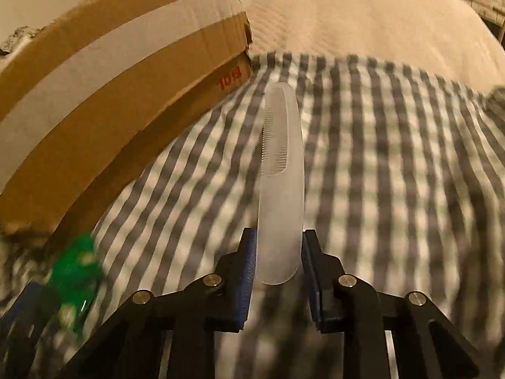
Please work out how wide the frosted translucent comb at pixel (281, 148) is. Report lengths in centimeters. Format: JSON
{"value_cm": 2.6}
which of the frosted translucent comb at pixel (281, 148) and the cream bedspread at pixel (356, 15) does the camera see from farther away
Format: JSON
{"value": "cream bedspread"}
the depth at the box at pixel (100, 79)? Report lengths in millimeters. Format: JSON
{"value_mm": 101}
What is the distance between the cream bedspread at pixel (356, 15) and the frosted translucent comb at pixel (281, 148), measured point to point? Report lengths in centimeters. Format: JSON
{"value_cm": 26.3}
